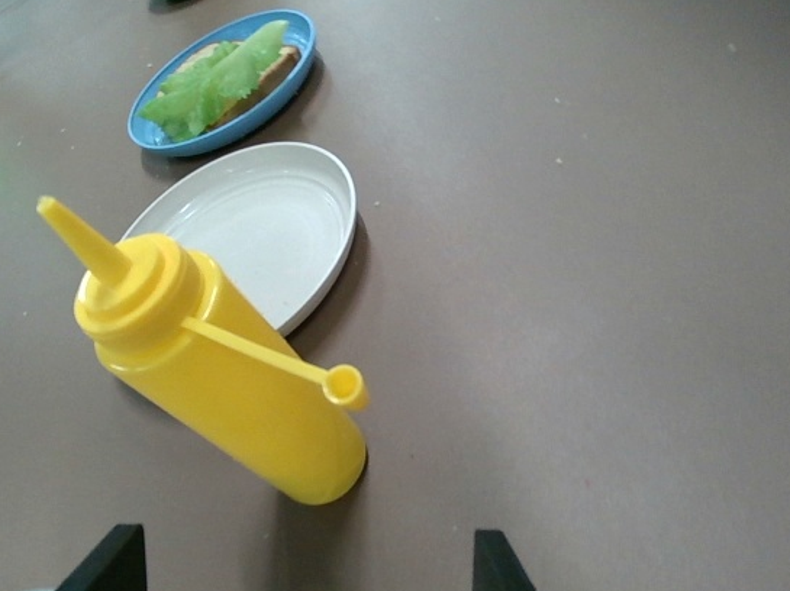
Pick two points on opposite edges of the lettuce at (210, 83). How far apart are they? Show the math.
Physical span ≈ 14.3 cm
Edge pixels: (159, 125), (286, 22)
Apparent span = sqrt((286 - 159)^2 + (125 - 22)^2) = 164 px
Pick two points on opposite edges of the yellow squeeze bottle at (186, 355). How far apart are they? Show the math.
Physical span ≈ 4.6 cm
Edge pixels: (155, 402), (235, 286)
Apparent span = sqrt((235 - 155)^2 + (402 - 286)^2) = 141 px
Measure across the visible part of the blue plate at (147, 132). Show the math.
Physical span ≈ 19.4 cm
Edge pixels: (137, 144), (313, 27)
Apparent span = sqrt((313 - 137)^2 + (144 - 27)^2) = 211 px
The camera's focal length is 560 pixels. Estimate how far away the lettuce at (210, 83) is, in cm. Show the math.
Depth = focal length * physical span / apparent span = 560 * 14.3 / 164 = 48.8 cm
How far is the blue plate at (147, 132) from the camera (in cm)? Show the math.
Depth = focal length * physical span / apparent span = 560 * 19.4 / 211 = 51.5 cm
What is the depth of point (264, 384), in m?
0.185
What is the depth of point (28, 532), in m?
0.330
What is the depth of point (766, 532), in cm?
19.7
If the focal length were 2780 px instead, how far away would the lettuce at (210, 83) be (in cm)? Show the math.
Depth = focal length * physical span / apparent span = 2780 * 14.3 / 164 = 242.4 cm
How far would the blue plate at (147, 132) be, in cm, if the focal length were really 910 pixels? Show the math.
Depth = focal length * physical span / apparent span = 910 * 19.4 / 211 = 83.7 cm
